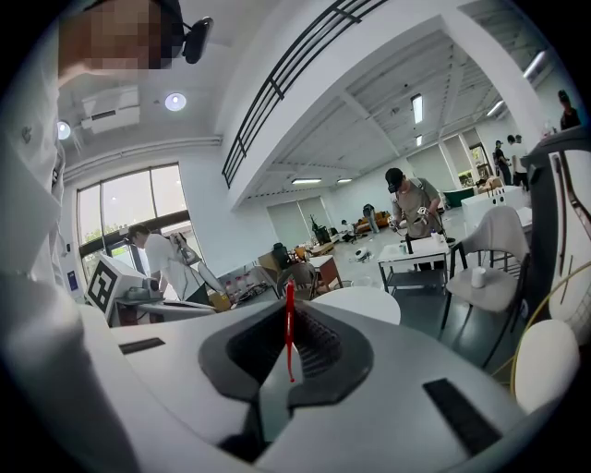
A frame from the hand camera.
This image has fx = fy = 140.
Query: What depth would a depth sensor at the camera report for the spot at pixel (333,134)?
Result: 2.43m
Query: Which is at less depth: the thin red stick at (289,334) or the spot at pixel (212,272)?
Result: The thin red stick at (289,334)
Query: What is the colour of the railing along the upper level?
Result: Black
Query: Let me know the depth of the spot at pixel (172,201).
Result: 3.16m
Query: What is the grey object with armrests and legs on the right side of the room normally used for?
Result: Sitting on
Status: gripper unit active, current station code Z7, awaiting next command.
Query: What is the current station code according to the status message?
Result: Z7
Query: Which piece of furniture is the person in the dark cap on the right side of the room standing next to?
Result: The person is standing next to a white table.
